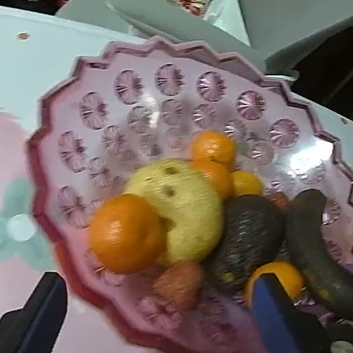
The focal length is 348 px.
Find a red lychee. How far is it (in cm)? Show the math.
Position in the image: (178, 286)
Edges: (164, 303), (201, 266)
Size in pixels = sqrt((201 - 164)**2 + (303 - 266)**2) = 52 px
True size ~ 3.1 cm
Distance from the camera = focal length * true size / size in pixels = 348 * 3.1 / 52 = 20.7 cm
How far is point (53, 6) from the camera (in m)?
1.266
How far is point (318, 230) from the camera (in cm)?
23.4
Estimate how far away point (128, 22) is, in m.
0.391
